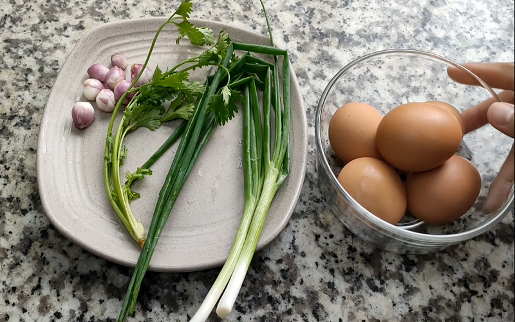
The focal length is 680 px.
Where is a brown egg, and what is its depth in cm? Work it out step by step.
Position in the image: (418, 136)
Opposite edges: (376, 140), (462, 132)
Size in the image = √((462 − 376)² + (140 − 132)²) = 86 px
Real size ≈ 5.8 cm
Distance = focal length × real size ÷ size in the image = 680 × 5.8 ÷ 86 = 45.9 cm
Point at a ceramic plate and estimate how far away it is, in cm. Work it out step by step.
Position in the image: (203, 188)
Opposite edges: (48, 99), (276, 234)
Size in the image = √((276 − 48)² + (234 − 99)²) = 265 px
Real size ≈ 19.7 cm
Distance = focal length × real size ÷ size in the image = 680 × 19.7 ÷ 265 = 50.6 cm
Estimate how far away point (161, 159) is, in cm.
51.6
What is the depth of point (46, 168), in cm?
49.3
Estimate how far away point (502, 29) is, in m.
0.623
